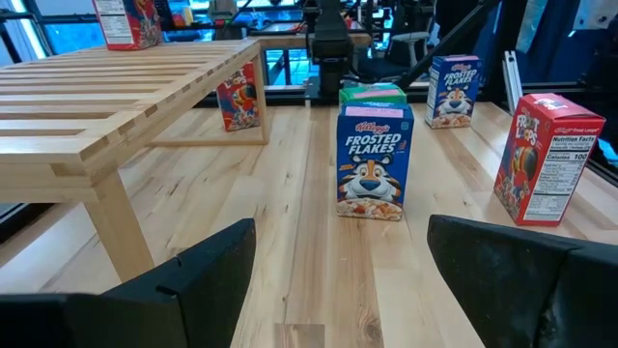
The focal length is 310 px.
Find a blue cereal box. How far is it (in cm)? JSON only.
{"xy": [374, 124], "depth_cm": 31.4}
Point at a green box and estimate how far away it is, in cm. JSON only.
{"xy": [384, 93], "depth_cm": 36.4}
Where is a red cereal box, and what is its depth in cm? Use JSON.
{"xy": [237, 96], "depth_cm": 59.9}
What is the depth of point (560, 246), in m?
0.061
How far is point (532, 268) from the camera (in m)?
0.062
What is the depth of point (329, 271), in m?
0.304
